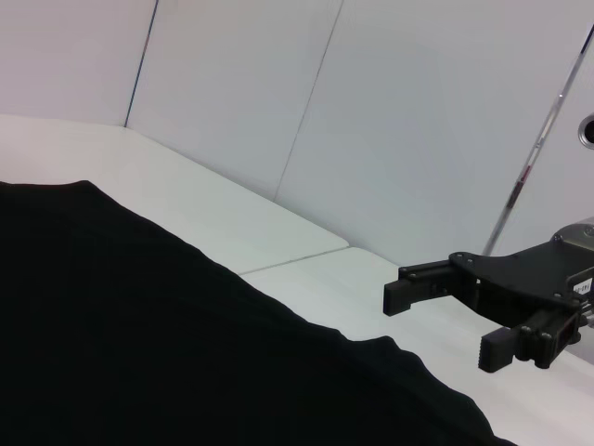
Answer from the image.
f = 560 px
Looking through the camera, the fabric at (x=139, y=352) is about 45.0 centimeters away.
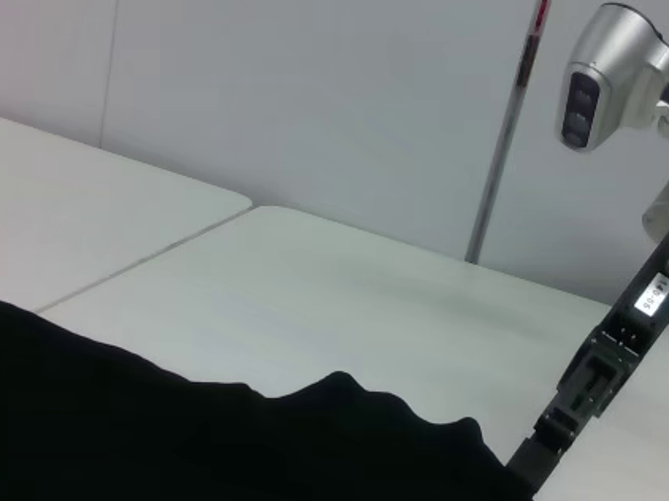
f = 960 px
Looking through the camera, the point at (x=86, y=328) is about 57.9 centimeters away.
